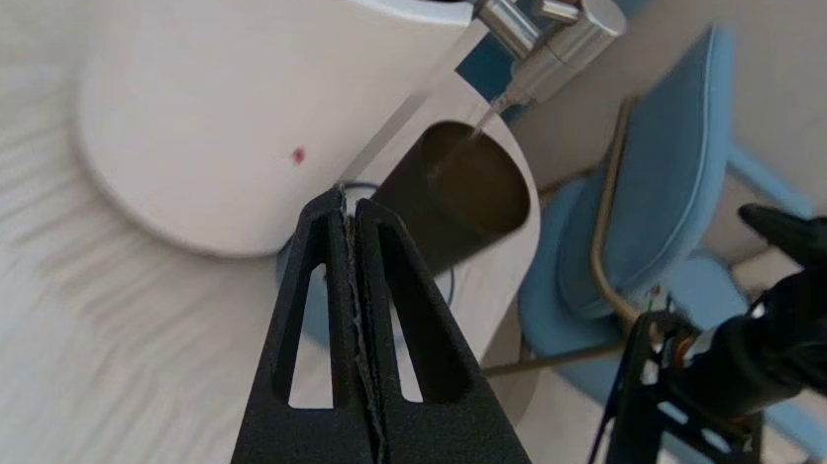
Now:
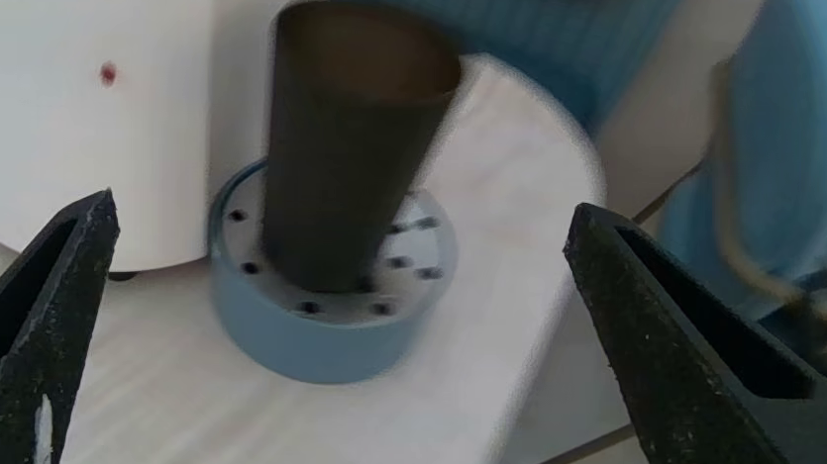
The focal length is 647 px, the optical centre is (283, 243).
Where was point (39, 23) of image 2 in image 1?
[264, 118]
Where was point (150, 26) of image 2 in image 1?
[334, 134]
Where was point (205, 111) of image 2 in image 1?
[334, 176]
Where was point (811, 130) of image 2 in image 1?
[680, 196]
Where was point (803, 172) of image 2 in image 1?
[665, 226]
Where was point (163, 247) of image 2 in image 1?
[249, 244]
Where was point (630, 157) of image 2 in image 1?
[537, 147]
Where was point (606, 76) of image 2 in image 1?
hidden
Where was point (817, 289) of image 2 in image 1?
[650, 324]
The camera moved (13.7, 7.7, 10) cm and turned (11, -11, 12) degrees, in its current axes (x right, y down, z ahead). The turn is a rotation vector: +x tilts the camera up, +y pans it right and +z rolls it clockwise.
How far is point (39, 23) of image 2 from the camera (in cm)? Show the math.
Match in image 1: (264, 118)
Lens distortion: small
Without the rotation = (264, 118) rotated by (-11, 11, -12) degrees = (375, 236)
Parallax in x = 375 - 39 = 336 px
Pixels from centre = 375 - 283 = 92 px
Depth = (focal length * move right - pixels from centre * move ahead) / parallax = (647 * 13.7 - 92 * 10) / 336 = (8863.9 - 920) / 336 = 7943.9 / 336 = 23.6 cm
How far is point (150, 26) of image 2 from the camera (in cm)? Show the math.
Match in image 1: (334, 134)
Lens distortion: small
Without the rotation = (334, 134) rotated by (-11, 11, -12) degrees = (449, 236)
Parallax in x = 449 - 150 = 299 px
Pixels from centre = 449 - 283 = 166 px
Depth = (focal length * move right - pixels from centre * move ahead) / parallax = (647 * 13.7 - 166 * 10) / 299 = (8863.9 - 1660) / 299 = 7203.9 / 299 = 24.1 cm
